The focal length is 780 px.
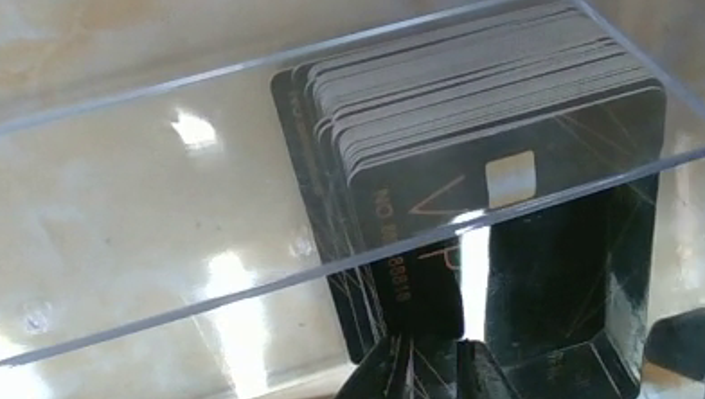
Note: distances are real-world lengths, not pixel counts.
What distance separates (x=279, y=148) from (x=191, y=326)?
0.175ft

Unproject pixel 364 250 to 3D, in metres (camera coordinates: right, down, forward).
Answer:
(0.002, 0.008, 0.127)

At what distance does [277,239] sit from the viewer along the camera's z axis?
0.586ft

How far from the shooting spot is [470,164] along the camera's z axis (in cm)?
12.2

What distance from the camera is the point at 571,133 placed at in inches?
4.79

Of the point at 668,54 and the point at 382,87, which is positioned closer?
the point at 382,87

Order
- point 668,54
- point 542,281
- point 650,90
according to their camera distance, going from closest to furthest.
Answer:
point 650,90 < point 542,281 < point 668,54

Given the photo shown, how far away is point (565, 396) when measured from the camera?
164 mm

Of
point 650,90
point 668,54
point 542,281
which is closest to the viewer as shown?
point 650,90

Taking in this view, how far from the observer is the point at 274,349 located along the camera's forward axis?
199 millimetres

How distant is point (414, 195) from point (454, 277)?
0.022m

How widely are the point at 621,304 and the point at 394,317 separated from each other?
0.153 feet

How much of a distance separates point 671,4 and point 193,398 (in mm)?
149

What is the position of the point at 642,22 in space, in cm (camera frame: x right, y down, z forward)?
(6.2, -3.8, 16.3)

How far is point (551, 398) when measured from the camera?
6.45 inches

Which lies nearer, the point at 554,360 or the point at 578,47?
the point at 578,47

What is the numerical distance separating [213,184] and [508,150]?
7.0 centimetres

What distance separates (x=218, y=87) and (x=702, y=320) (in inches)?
4.15

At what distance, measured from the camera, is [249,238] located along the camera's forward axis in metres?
0.176

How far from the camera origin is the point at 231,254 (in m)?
0.178

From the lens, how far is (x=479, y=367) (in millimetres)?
123

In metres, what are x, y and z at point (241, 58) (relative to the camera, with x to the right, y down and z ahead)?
(-0.020, -0.026, 0.151)

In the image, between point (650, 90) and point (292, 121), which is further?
point (292, 121)
